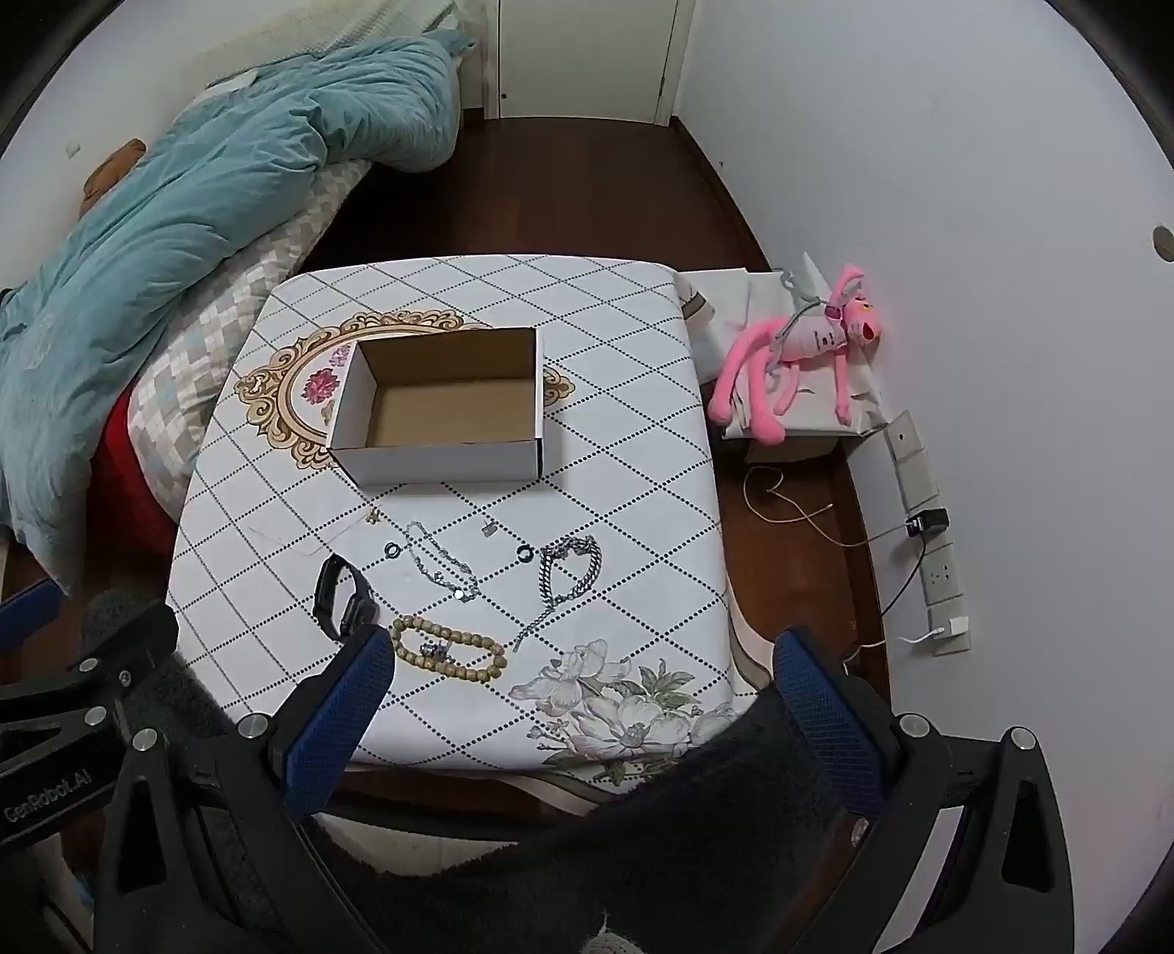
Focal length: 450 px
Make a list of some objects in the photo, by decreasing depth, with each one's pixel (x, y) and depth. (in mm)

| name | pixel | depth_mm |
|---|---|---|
| pink plush toy | [848, 317] | 706 |
| black power adapter | [929, 522] | 565 |
| white power strip | [950, 630] | 502 |
| open cardboard box | [467, 404] | 428 |
| silver chain bracelet | [560, 549] | 376 |
| silver chain bracelet | [467, 589] | 362 |
| wooden bead bracelet | [432, 658] | 332 |

